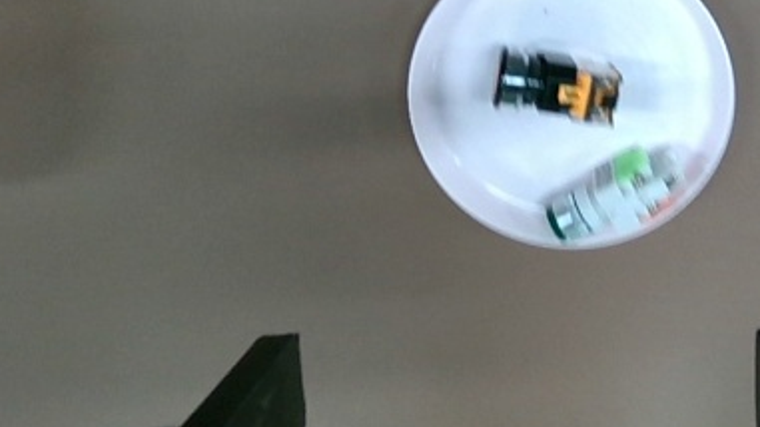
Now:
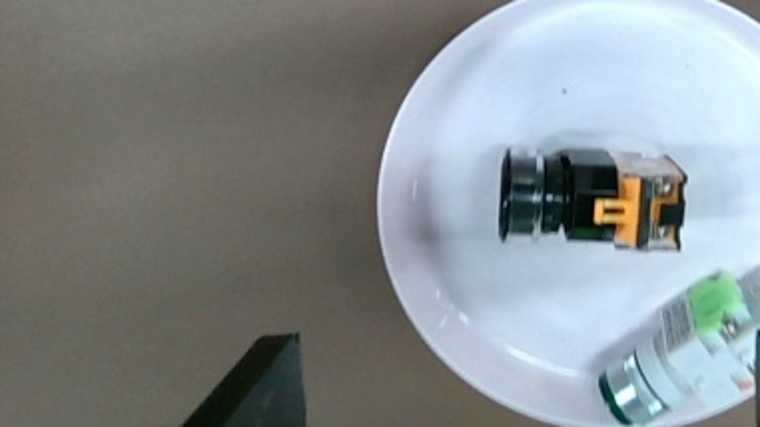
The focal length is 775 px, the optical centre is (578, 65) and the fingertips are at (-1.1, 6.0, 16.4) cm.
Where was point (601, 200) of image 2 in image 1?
[564, 86]
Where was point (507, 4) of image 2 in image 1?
out of view
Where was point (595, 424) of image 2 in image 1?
[541, 238]
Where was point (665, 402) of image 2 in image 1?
[590, 226]
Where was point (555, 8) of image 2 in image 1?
out of view
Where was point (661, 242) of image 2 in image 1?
[600, 119]
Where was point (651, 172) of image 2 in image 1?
[599, 73]
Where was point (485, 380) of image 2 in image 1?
[468, 202]
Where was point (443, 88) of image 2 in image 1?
[462, 1]
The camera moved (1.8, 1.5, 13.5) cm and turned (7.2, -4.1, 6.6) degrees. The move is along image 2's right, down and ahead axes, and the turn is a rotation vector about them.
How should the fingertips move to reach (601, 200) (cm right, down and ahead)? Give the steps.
Same point in image 1: (564, 86)
Lens distortion: small
Corrected for the turn = (564, 86) rotated by (-7.2, 4.1, -6.6) degrees = (628, 183)
Disparity in x = 628 - 601 = 27 px
Pixels from centre = 628 - 578 = 50 px
Depth = (focal length · move right - pixels from centre · move ahead) / disparity = (775 · 1.8 - 50 · 13.5) / 27 = (1395 - 675) / 27 = 720 / 27 = 26.7 cm
Right of the camera = (x - centre x) · depth / focal length = (601 - 578) · 26.7 / 775 = 0.8 cm
Down from the camera = (y - centre y) · depth / focal length = (200 - 65) · 26.7 / 775 = 4.7 cm
Offset = (right, down, depth) - fingertips = (0.8, 4.7, 26.7) - (-1.1, 6.0, 16.4) = (1.9, -1.3, 10.3) cm
Between the fingers? no
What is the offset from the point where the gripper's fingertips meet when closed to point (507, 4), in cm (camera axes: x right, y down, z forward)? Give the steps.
Same point in image 1: out of view, so can't triangulate
Depth by eye ≈ 28.4 cm
Right of the camera = (x - centre x) · depth / focal length = (507 - 578) · 28.4 / 775 = -2.6 cm
Down from the camera = (y - centre y) · depth / focal length = (4 - 65) · 28.4 / 775 = -2.2 cm
Offset = (right, down, depth) - fingertips = (-2.6, -2.2, 28.4) - (-1.1, 6.0, 16.4) = (-1.5, -8.2, 12.0) cm
Between the fingers? no
